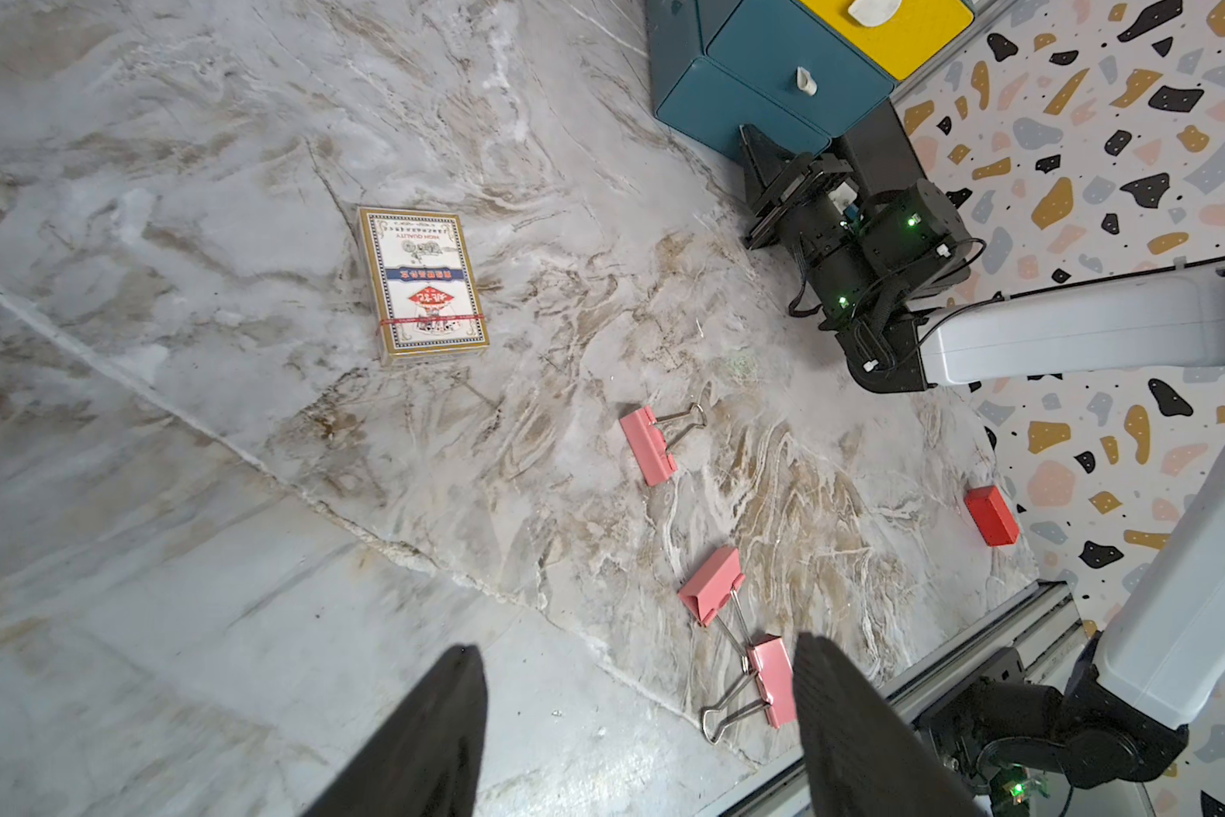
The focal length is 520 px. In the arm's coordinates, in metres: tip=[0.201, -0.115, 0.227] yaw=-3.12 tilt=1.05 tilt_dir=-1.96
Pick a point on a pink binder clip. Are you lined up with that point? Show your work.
Pink binder clip: pixel (648, 443)
Where the gripper would land if lowered vertically: (391, 652)
Error right in the picture ≈ 0.141 m
Error up in the picture ≈ 0.119 m
Picture right, in the arm's axes = (cos(yaw), sin(yaw)) = (cos(-3.12), sin(-3.12)) = (-1.000, -0.022)
Picture up, in the arm's axes = (-sin(yaw), cos(yaw)) = (0.022, -1.000)
Move = error right × picture right + error up × picture up = 0.141 × (-1.000, -0.022) + 0.119 × (0.022, -1.000) = (-0.138, -0.122) m
New position = tip + move = (0.201, -0.115) + (-0.138, -0.122) = (0.063, -0.237) m
Length of the move = √((-0.138)² + (-0.122)²) = 0.184 m
Lined up (within 0.02 m)? 0.184 ≥ 0.02, so no
